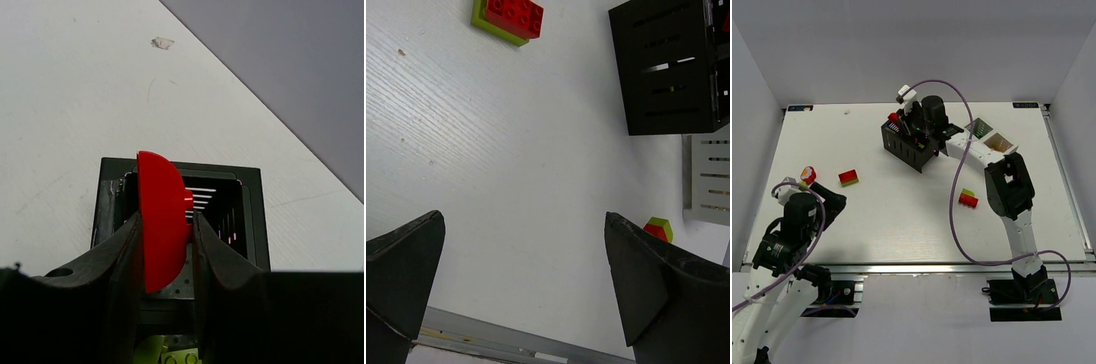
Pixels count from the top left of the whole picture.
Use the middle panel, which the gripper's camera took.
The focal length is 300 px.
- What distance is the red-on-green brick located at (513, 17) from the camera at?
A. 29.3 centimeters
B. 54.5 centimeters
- A
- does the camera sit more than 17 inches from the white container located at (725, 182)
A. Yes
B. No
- A
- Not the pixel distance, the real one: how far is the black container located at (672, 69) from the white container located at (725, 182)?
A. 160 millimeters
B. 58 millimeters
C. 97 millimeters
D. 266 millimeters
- D
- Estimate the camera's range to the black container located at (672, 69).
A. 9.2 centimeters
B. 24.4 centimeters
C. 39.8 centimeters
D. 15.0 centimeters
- C
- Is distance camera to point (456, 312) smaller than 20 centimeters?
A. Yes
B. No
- B
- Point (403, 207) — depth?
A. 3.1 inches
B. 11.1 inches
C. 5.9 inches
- B
